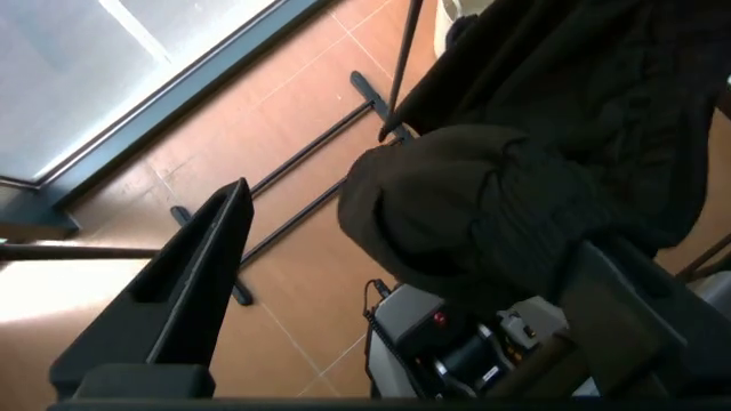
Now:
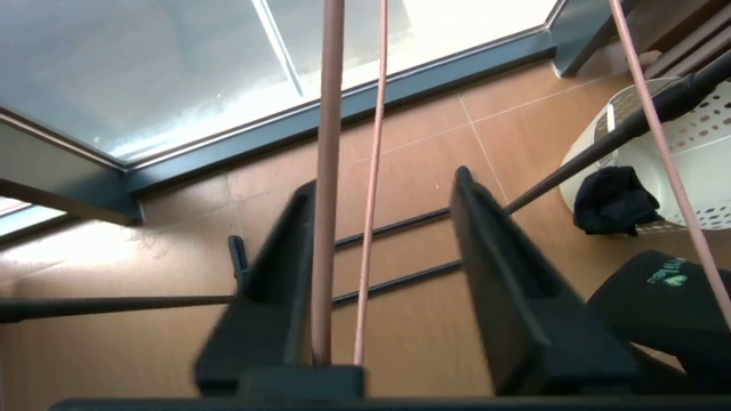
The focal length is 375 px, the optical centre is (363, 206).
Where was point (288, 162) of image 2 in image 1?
[198, 124]
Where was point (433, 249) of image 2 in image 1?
[355, 150]
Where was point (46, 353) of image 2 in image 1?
[38, 383]
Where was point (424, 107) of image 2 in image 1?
[302, 32]
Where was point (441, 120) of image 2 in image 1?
[321, 38]
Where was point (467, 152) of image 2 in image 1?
[353, 58]
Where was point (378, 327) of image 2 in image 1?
[333, 231]
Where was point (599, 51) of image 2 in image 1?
out of view
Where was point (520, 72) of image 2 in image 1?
out of view
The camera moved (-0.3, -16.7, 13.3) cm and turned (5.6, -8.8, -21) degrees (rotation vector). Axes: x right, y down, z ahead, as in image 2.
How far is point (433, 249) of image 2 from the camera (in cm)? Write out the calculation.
Same point in image 1: (355, 150)
Lens distortion: small
With the camera's turn undone = (355, 150) rotated by (-5.6, 8.8, 21) degrees = (426, 197)
Shift in y = 197 − 249 = -52 px
Pixels from centre = 197 − 206 = -9 px
Depth = (focal length × move down − pixels from centre × move ahead) ÷ shift = (375 × (-16.7) − (-9) × 13.3) ÷ (-52) = (-6262.5 − (-119.7)) ÷ (-52) = -6142.8 ÷ (-52) = 118.1 cm
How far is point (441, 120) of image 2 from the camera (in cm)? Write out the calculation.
Same point in image 1: (321, 38)
Lens distortion: small
With the camera's turn undone = (321, 38) rotated by (-5.6, 8.8, 21) degrees = (433, 85)
Shift in y = 85 − 120 = -35 px
Pixels from centre = 85 − 206 = -121 px
Depth = (focal length × move down − pixels from centre × move ahead) ÷ shift = (375 × (-16.7) − (-121) × 13.3) ÷ (-35) = (-6262.5 − (-1609.3)) ÷ (-35) = -4653.2 ÷ (-35) = 132.9 cm
